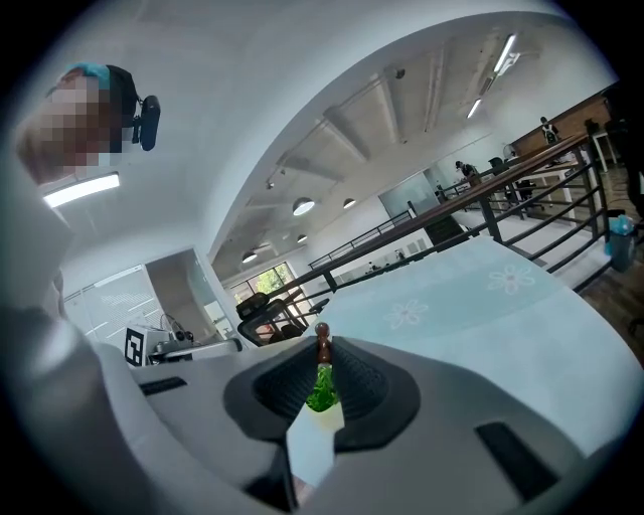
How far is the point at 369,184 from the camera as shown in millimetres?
5737

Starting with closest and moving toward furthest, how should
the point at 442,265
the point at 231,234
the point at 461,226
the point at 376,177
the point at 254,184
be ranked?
1. the point at 442,265
2. the point at 254,184
3. the point at 461,226
4. the point at 231,234
5. the point at 376,177

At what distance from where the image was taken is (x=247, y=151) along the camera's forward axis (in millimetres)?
1312

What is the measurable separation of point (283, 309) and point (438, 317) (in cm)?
140.9

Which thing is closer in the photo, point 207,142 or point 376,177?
point 207,142

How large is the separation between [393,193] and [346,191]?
2.025 meters

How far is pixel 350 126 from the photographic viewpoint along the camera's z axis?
130.01 inches

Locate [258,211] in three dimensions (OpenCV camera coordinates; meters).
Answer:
(-2.148, -1.537, 4.623)

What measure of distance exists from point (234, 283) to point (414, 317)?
221.76 inches

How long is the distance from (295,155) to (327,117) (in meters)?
1.216

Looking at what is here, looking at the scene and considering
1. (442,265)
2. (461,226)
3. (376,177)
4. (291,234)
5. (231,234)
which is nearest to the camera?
(442,265)

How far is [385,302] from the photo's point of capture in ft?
2.072

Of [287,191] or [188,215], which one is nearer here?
[188,215]

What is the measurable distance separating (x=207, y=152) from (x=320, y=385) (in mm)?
2962

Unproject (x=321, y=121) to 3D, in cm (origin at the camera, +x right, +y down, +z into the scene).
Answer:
(-5.1, -307.1, 270.2)

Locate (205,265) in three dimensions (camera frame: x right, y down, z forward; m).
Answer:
(-2.043, 0.111, 2.243)

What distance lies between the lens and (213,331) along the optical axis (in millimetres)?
3333

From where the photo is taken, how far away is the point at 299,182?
448.4 cm

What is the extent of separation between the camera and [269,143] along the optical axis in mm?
1143

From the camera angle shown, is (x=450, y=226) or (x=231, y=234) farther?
(x=231, y=234)

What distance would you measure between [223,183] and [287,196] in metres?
3.429

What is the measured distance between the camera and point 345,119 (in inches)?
117.72

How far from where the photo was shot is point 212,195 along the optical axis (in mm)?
1863
